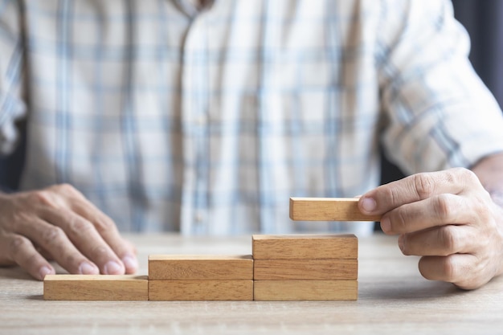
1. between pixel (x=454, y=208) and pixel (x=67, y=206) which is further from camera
Pixel (x=67, y=206)
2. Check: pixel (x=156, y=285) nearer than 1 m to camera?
Yep
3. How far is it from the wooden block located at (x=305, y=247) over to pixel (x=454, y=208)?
0.110 m
